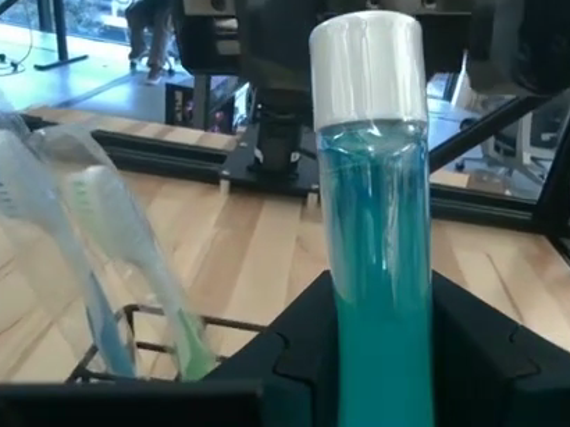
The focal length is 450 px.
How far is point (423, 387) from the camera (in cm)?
8.2
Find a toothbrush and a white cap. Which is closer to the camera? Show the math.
Toothbrush: pixel (11, 178), depth ≈ 13.0 cm
White cap: pixel (367, 56), depth ≈ 8.3 cm
Comparison: 8.3 < 13.0
Closer to the camera: white cap
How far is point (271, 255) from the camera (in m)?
0.438
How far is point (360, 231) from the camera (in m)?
0.082
